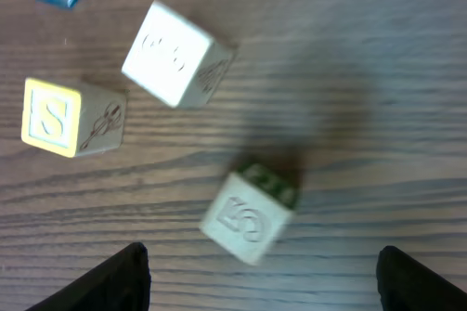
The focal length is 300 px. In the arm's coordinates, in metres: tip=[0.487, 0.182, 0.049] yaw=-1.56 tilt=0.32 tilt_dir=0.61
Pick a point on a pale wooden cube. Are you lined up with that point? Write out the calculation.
Pale wooden cube: at (176, 63)
Where the gripper would land: (281, 229)
Error right in the image ≈ -0.042 m
Error up in the image ≈ 0.063 m
Image right, in the arm's axes = (cos(yaw), sin(yaw)) = (cos(-1.56), sin(-1.56)) = (0.011, -1.000)
Image up, in the arm's axes = (-sin(yaw), cos(yaw)) = (1.000, 0.011)
Move = error right · image right + error up · image up = -0.042 · (0.011, -1.000) + 0.063 · (1.000, 0.011) = (0.063, 0.043) m
Target = tip + move = (0.487, 0.182) + (0.063, 0.043) = (0.550, 0.225) m
Distance to move = √(0.063² + 0.043²) = 0.076 m
Lined up (within 0.02 m)? 0.076 ≥ 0.02, so no
